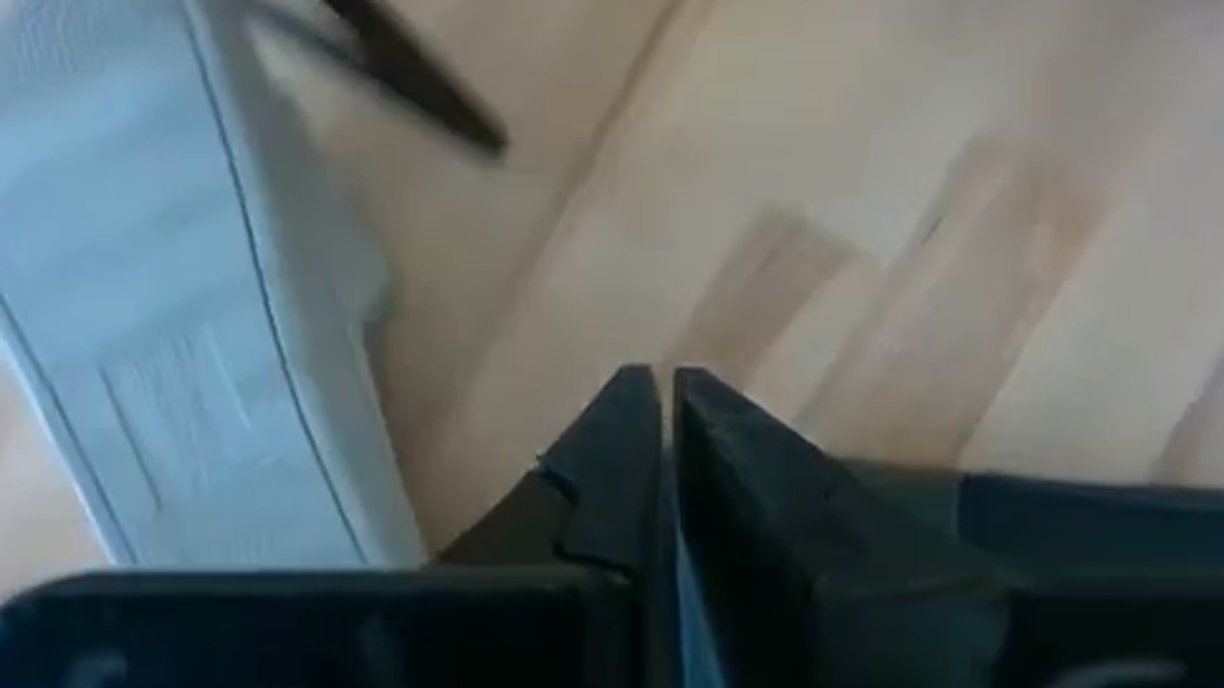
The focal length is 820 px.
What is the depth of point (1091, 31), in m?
0.24
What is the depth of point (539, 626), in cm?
3.4
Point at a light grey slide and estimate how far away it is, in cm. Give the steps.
Location: (173, 254)
Endpoints: (19, 368), (347, 204)
Apparent size = sqrt((347 - 19)**2 + (368 - 204)**2) = 367 px
True size ~ 10.2 cm
Depth = focal length * true size / apparent size = 820 * 10.2 / 367 = 22.8 cm
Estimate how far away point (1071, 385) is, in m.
0.23
